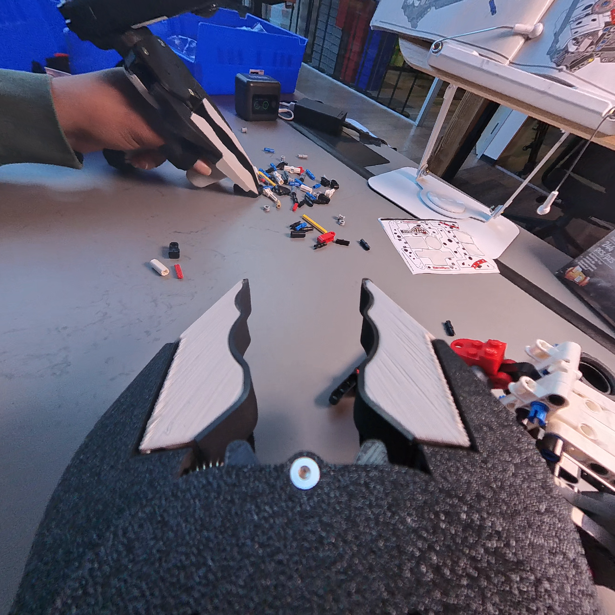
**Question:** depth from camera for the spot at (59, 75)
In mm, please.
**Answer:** Roughly 392 mm.

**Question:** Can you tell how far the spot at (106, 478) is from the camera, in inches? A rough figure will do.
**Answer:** Roughly 2 in.

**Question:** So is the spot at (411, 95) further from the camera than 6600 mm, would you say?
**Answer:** Nope.

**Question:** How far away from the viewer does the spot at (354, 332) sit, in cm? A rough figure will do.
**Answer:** Roughly 23 cm.

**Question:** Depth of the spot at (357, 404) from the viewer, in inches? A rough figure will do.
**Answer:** Roughly 3 in.

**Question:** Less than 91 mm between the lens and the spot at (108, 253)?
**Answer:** Nope.

